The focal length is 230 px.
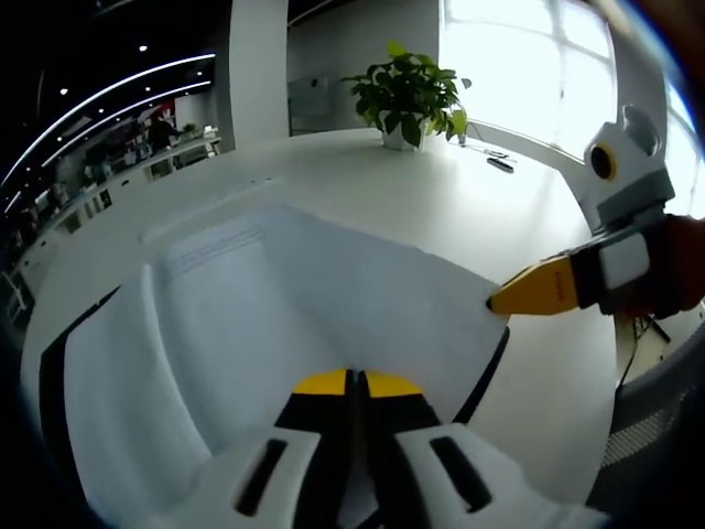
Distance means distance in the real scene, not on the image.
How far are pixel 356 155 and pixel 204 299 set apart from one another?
0.533m

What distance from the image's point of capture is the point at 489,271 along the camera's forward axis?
20.4cm

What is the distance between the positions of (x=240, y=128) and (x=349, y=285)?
2750 mm

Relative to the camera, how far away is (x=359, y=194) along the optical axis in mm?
342

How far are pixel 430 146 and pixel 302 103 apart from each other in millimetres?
2855

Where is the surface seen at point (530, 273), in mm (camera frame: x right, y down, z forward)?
(84, 4, 88)

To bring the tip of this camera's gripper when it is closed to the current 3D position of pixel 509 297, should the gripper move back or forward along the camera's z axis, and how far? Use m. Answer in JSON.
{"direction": "back", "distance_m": 0.018}

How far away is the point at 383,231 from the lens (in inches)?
10.03

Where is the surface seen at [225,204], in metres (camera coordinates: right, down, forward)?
(-0.213, -0.099, 0.329)

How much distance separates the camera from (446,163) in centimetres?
55.1

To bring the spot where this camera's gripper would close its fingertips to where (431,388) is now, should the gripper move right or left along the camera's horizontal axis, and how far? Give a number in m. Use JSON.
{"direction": "right", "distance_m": 0.037}

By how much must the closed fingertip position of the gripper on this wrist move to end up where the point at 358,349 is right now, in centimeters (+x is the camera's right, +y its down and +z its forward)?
(-0.2, -0.9, 1.3)

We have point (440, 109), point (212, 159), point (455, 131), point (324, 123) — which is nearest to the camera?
point (440, 109)

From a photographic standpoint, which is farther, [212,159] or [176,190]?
[212,159]

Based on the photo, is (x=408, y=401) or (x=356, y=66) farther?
(x=356, y=66)

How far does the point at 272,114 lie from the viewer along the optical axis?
7.353ft

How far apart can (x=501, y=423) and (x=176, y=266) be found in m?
0.294

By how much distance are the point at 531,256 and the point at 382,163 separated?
1.276ft

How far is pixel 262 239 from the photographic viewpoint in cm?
22.2

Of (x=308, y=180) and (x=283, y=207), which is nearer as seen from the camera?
(x=283, y=207)

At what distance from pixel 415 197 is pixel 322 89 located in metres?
3.056

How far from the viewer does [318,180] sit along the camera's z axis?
39.8 centimetres

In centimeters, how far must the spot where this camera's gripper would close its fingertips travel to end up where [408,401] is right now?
4.1

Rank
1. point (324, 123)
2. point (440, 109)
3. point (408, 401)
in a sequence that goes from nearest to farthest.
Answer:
point (408, 401) < point (440, 109) < point (324, 123)

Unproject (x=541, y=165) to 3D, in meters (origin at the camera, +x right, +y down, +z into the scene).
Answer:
(1.095, -0.583, 0.943)

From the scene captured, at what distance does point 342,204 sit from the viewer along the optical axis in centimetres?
31.2

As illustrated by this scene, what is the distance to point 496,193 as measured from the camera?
392mm
